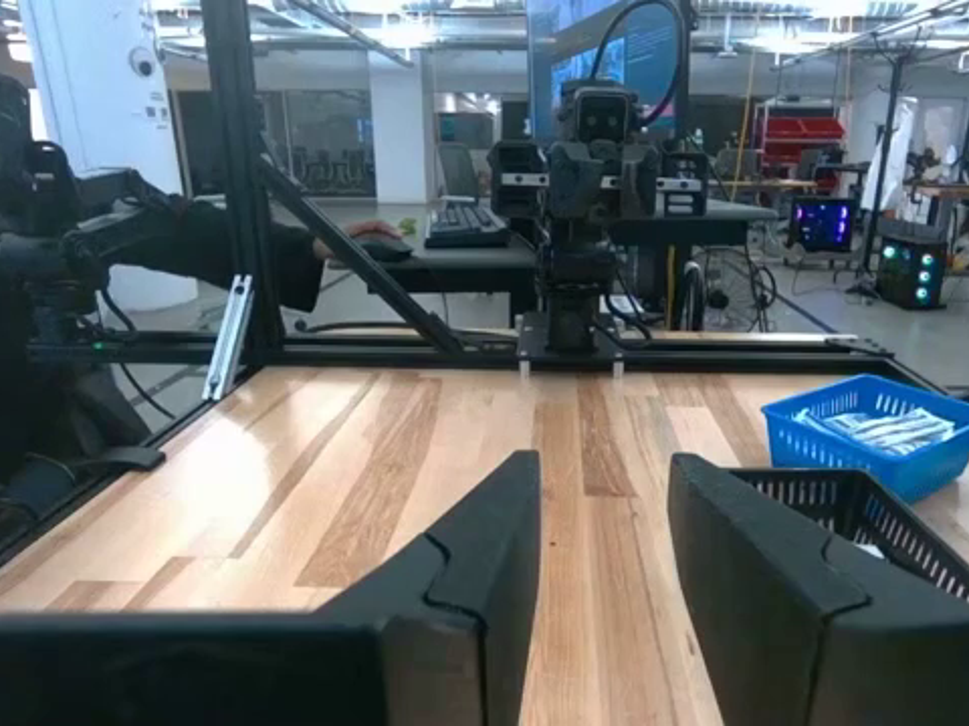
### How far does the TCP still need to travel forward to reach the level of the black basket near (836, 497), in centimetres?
26.6

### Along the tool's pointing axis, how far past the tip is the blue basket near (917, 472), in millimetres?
297

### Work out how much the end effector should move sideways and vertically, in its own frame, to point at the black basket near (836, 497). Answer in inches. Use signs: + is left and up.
(-6.9, -6.7)

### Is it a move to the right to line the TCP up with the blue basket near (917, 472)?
Yes.

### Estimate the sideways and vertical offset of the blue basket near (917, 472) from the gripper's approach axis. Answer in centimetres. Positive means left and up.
(-24.4, -17.0)

